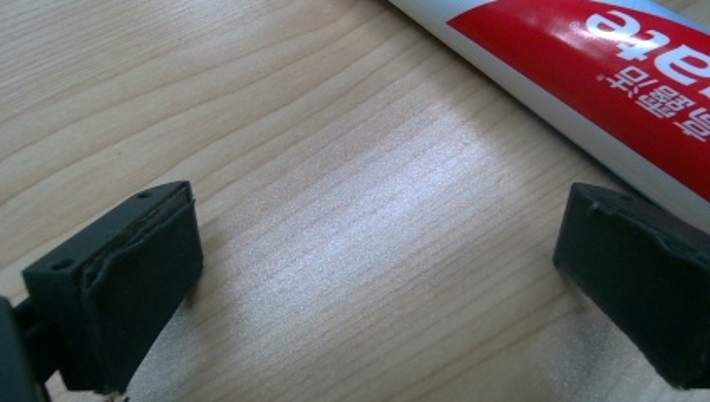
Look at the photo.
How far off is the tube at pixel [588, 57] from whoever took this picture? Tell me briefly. Depth: 0.091m.
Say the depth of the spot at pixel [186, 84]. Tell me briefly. 0.118m from the camera.
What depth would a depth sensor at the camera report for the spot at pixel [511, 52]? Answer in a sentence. I'd estimate 0.101m.
